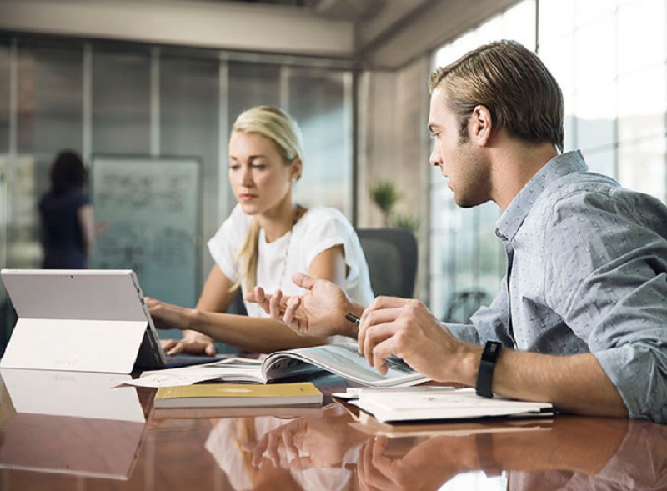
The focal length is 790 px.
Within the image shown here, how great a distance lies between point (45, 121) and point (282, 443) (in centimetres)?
738

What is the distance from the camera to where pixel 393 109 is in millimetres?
8266

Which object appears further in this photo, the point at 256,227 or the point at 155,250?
the point at 155,250

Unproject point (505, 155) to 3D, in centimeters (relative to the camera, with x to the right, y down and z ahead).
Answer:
(30, -16, 140)

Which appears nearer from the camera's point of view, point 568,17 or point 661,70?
point 661,70

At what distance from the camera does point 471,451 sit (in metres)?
0.79

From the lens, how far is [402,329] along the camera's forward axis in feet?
3.39

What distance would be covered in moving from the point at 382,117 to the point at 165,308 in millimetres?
6872

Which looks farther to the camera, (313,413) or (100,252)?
(100,252)

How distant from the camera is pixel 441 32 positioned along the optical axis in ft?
23.6

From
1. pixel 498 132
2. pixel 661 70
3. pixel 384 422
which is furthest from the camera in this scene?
pixel 661 70

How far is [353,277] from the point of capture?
2.23 meters

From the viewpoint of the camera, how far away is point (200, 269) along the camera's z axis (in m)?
7.78

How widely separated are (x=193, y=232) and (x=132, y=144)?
3.45 ft

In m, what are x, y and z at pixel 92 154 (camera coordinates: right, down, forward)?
(-2.34, -0.88, 7.69)

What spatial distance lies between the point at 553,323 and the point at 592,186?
0.71 feet

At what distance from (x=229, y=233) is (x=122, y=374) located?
1195 millimetres

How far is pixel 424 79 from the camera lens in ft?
25.2

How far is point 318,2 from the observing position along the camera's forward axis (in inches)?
318

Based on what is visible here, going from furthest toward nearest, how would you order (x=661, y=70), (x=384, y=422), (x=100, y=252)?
(x=100, y=252) → (x=661, y=70) → (x=384, y=422)

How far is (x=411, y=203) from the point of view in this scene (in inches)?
315

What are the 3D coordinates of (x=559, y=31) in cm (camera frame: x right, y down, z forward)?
(161, -153, 563)

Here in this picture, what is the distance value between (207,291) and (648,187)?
11.1 feet
